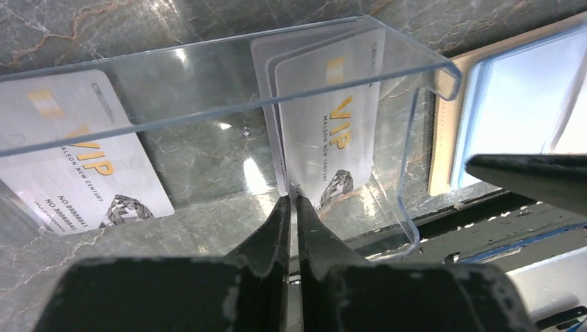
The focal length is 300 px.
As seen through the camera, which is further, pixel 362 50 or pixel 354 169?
pixel 354 169

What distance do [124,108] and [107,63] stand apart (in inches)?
0.76

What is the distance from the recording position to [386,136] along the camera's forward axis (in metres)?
0.177

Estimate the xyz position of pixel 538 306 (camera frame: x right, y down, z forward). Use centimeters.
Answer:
(35.0, 20.3, 43.2)

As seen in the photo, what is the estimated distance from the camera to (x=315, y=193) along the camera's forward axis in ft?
0.511

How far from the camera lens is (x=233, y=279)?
3.2 cm

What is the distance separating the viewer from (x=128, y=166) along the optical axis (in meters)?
0.155

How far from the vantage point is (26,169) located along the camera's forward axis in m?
0.145

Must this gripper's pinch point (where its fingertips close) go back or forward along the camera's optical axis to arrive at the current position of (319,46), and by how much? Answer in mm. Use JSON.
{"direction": "back", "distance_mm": 24}

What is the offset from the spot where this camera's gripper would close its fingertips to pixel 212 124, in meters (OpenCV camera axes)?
(-0.041, -0.040, 0.001)

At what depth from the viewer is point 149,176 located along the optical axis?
6.36 inches

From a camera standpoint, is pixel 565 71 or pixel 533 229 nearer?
pixel 565 71

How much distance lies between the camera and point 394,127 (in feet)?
0.571

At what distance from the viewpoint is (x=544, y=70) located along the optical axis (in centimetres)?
15.6

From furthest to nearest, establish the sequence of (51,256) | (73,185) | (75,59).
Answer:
(51,256) > (73,185) > (75,59)

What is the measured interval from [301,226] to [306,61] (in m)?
0.067

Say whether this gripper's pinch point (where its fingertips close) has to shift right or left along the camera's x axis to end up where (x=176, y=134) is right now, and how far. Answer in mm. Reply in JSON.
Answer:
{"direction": "left", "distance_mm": 59}

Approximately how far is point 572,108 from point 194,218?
0.242 metres

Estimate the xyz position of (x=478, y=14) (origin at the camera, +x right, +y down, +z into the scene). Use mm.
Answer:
(86, -73, 141)

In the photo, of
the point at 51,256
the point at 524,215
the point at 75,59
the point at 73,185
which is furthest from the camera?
the point at 524,215

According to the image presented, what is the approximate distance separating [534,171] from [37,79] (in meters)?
0.187

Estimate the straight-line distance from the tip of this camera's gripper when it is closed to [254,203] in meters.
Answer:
0.049

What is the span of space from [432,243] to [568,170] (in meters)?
0.191

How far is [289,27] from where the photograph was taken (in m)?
0.128

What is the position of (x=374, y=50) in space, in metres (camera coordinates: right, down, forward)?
(0.033, -0.052, 0.132)

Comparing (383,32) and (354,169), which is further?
(354,169)

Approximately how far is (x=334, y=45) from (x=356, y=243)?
0.540 ft
